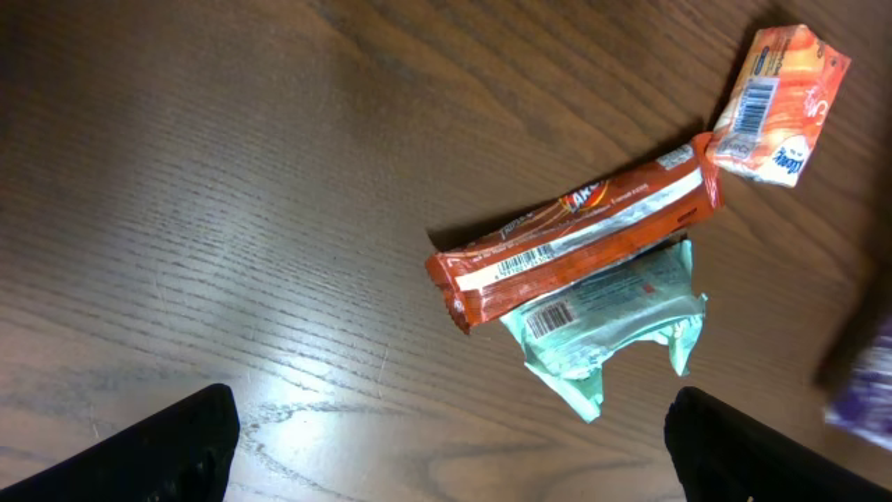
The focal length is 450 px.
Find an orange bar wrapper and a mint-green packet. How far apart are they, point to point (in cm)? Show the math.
Orange bar wrapper: pixel (770, 124), depth ≈ 23.1 cm
Mint-green packet: pixel (633, 304), depth ≈ 24.4 cm
Offset in the image plane ≈ 11.5 cm
Depth offset = 24.4 - 23.1 = 1.3 cm
Total distance = √(offset in the image plane² + depth offset²) = √(11.5² + 1.3²) = 11.6 cm
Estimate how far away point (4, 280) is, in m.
0.209
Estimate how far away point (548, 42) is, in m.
0.228
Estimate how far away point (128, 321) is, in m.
0.227
